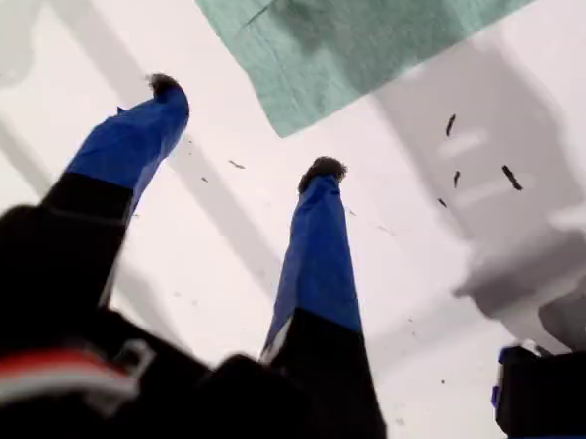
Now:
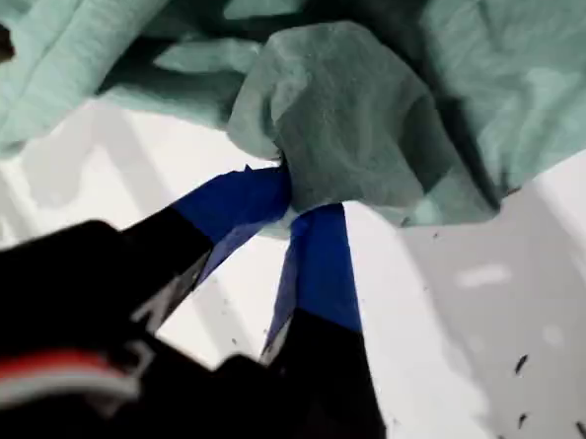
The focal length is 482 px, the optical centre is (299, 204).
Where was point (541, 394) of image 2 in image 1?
[512, 135]
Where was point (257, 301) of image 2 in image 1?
[228, 109]
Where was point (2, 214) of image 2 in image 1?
out of view
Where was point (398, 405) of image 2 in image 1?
[377, 191]
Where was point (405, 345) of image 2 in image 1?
[377, 118]
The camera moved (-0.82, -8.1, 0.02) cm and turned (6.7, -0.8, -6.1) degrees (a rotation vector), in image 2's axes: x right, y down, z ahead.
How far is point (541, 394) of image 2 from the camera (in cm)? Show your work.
In image 1: (512, 135)
Lens distortion: small
Corrected for the turn = (512, 135) rotated by (-6.7, 0.8, 6.1) degrees = (522, 215)
Parallax in y = 215 − 394 = -179 px
Pixels from centre = 215 − 204 = 11 px
Depth = (focal length × move down − pixels from centre × move ahead) ÷ parallax = (482 × (-8.1) − 11 × 0.02) ÷ (-179) = (-3904.2 − 0.22) ÷ (-179) = -3904.42 ÷ (-179) = 21.8 cm
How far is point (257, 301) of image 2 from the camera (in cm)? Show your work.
In image 1: (228, 109)
Lens distortion: small
Corrected for the turn = (228, 109) rotated by (-6.7, 0.8, 6.1) degrees = (243, 160)
Parallax in y = 160 − 301 = -141 px
Pixels from centre = 160 − 204 = -44 px
Depth = (focal length × move down − pixels from centre × move ahead) ÷ parallax = (482 × (-8.1) − (-44) × 0.02) ÷ (-141) = (-3904.2 − (-0.88)) ÷ (-141) = -3903.32 ÷ (-141) = 27.7 cm
